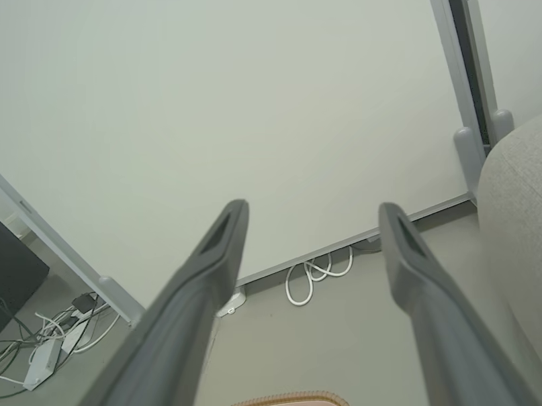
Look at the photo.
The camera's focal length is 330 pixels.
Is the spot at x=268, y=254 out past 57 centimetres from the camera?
yes

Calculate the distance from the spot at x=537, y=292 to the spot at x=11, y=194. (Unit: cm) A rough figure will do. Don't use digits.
one hundred centimetres

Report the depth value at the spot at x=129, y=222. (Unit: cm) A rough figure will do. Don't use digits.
eighty-three centimetres

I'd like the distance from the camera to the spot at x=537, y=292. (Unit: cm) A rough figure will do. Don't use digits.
twenty-nine centimetres

